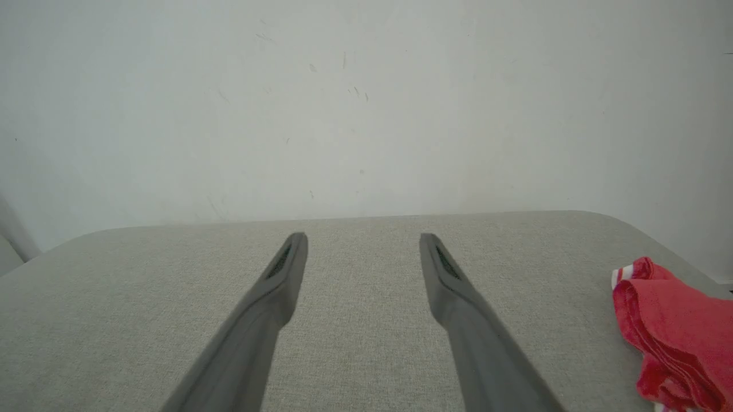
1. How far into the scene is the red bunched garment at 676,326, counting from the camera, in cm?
22.0 cm
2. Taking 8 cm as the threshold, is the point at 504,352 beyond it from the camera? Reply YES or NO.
NO
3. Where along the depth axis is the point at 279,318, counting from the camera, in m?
0.085 m
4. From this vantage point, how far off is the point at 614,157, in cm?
55.2 cm
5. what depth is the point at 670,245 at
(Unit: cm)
61.1 cm
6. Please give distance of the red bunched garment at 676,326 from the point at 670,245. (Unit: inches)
23.0 in
